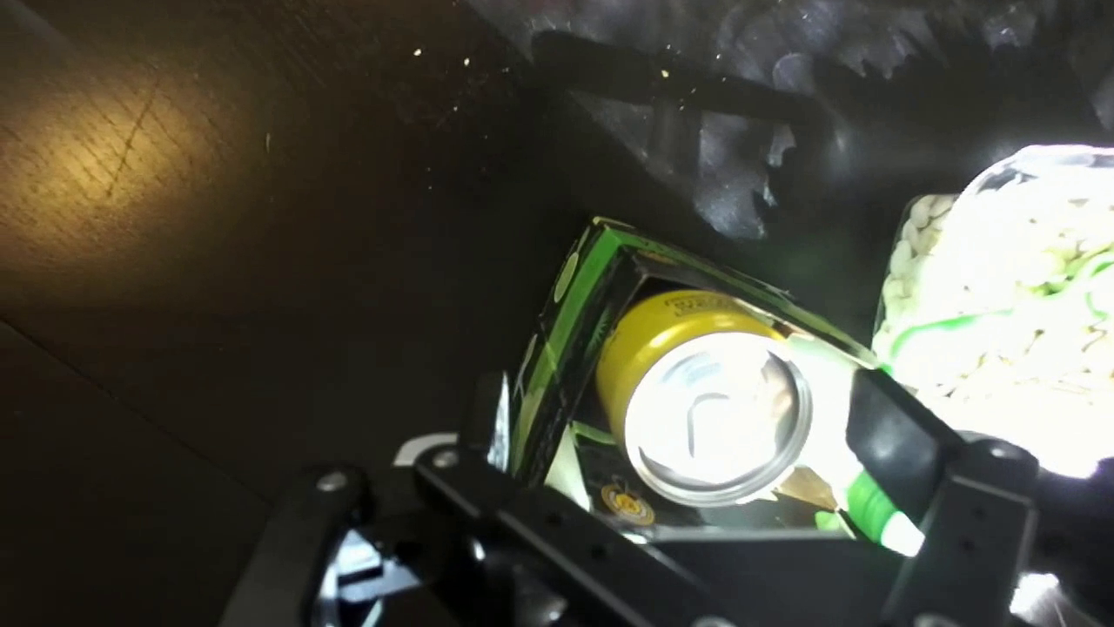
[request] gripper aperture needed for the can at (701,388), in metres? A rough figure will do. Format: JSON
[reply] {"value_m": 0.05}
